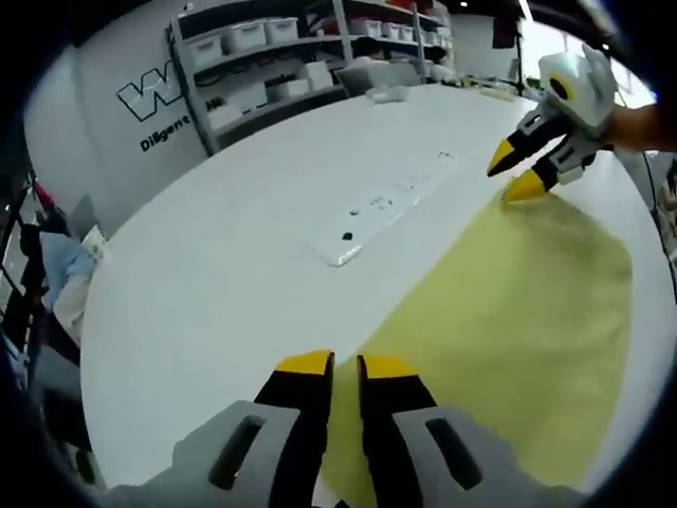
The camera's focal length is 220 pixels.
The camera sees the pale yellow garment at [518, 307] at a depth of 13 cm.
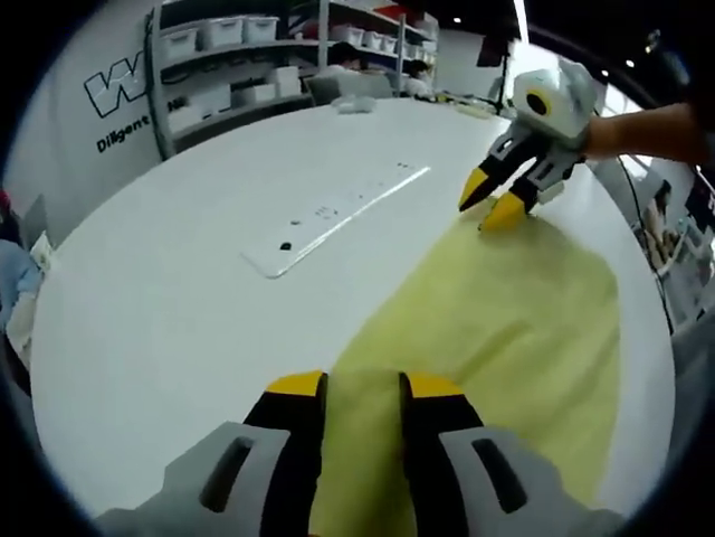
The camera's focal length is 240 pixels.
The camera sees the round white table at [168, 302] at a depth of 15 cm.
